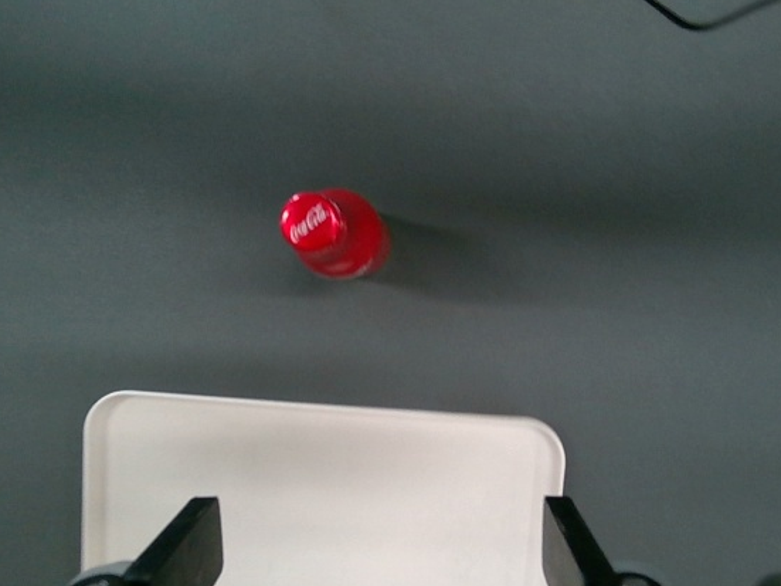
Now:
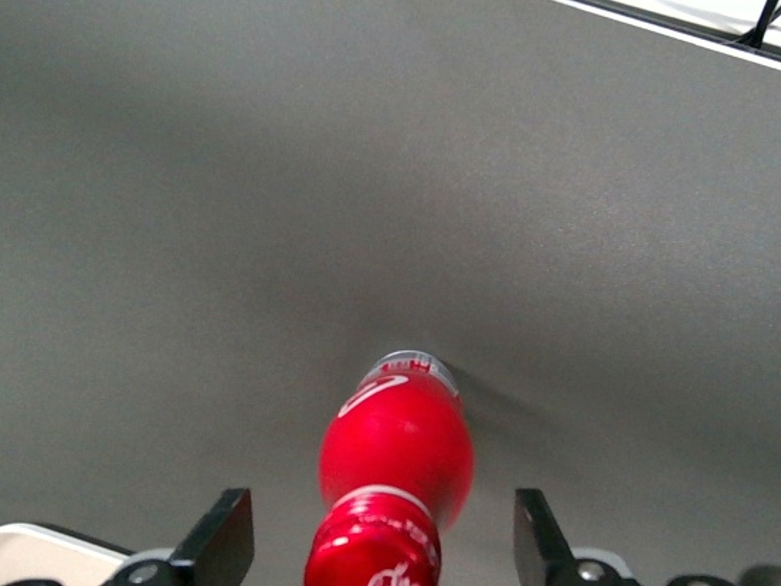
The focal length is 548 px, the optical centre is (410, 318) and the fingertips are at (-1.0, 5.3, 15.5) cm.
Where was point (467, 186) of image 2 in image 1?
[361, 91]
